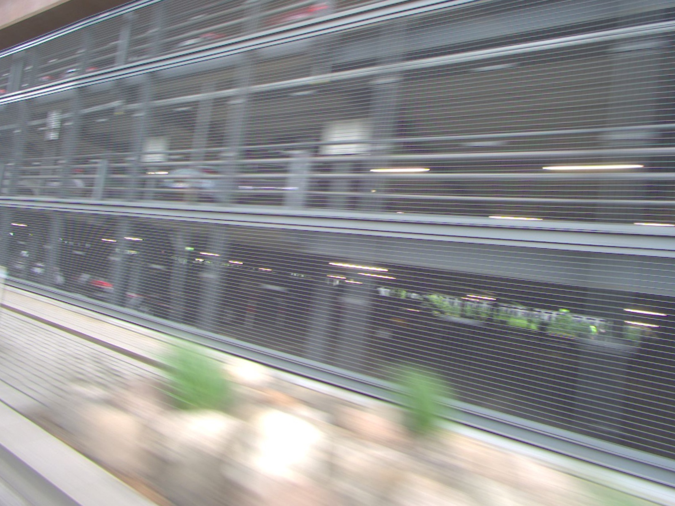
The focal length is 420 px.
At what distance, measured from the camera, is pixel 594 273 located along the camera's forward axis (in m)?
4.10

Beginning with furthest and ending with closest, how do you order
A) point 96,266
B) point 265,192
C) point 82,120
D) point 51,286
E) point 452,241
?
point 82,120 > point 51,286 > point 96,266 > point 265,192 > point 452,241

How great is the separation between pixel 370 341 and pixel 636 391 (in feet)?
24.6

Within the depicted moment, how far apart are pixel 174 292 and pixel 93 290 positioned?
7.09 feet

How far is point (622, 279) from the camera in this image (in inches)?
156

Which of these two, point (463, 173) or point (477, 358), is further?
point (477, 358)

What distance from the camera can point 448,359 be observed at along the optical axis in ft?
40.4

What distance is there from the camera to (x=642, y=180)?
3.85 metres

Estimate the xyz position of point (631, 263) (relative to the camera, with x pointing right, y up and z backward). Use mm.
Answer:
(2589, -92, -3698)

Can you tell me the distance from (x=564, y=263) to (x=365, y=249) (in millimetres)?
2085

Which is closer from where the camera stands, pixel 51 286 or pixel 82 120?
pixel 51 286

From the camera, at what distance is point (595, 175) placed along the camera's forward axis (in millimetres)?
4049

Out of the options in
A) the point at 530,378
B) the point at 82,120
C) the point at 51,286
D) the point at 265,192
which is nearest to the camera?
the point at 265,192

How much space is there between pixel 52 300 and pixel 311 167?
21.3 feet

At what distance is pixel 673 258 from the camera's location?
11.4 feet

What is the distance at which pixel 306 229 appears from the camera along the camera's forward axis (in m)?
5.36

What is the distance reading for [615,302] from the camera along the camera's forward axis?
364 centimetres

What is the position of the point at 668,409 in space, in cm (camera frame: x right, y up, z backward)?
(632, -289, -797)

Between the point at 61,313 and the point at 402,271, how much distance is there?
21.8ft

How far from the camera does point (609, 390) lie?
6.12m

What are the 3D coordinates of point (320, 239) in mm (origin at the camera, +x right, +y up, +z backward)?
(-238, 174, -5746)

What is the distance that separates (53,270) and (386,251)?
305 inches

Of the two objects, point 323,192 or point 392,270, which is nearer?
point 392,270
